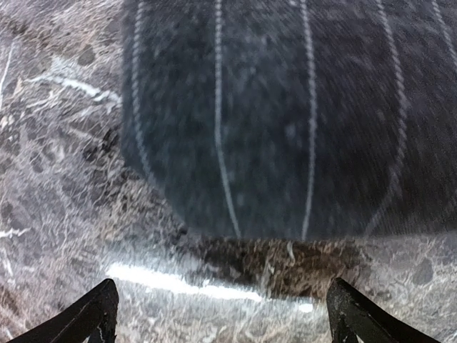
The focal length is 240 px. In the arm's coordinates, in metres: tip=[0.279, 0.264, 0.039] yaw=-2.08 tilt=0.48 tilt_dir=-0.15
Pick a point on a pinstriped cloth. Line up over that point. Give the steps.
Pinstriped cloth: at (293, 119)
Spot straight below the gripper: (231, 273)
Error right in the image: about 0.029 m
Error up in the image: about 0.076 m
Image right, in the arm's axes = (cos(yaw), sin(yaw)) = (cos(-2.08), sin(-2.08)) = (-0.487, -0.873)
Image up, in the arm's axes = (-sin(yaw), cos(yaw)) = (0.873, -0.487)
Move = error right * image right + error up * image up = 0.029 * (-0.487, -0.873) + 0.076 * (0.873, -0.487) = (0.052, -0.062) m
Goal = tip + move = (0.279, 0.264) + (0.052, -0.062) = (0.331, 0.202) m
Length of the move = sqrt(0.052^2 + (-0.062)^2) = 0.081 m
Already lined up (within 0.02 m)? 0.081 >= 0.02, so no
